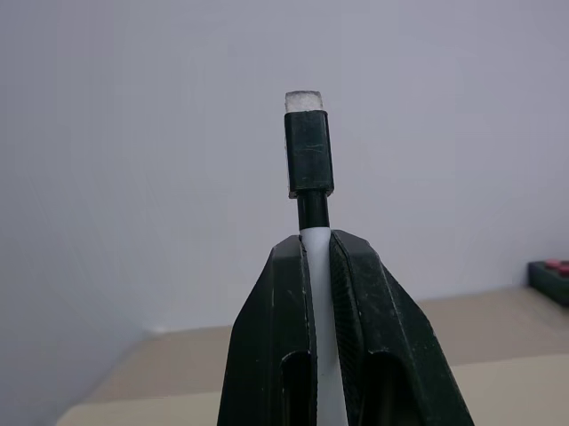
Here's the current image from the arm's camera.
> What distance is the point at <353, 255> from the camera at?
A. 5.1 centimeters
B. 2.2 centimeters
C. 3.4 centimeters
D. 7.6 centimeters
D
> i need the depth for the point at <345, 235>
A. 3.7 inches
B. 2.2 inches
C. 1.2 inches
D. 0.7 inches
A
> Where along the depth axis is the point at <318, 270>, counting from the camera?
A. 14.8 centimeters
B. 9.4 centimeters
B
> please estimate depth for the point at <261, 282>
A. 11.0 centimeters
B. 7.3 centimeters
B
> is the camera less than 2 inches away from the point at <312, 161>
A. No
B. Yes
A
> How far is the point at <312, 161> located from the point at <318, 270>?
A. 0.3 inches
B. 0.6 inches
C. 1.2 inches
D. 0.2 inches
C
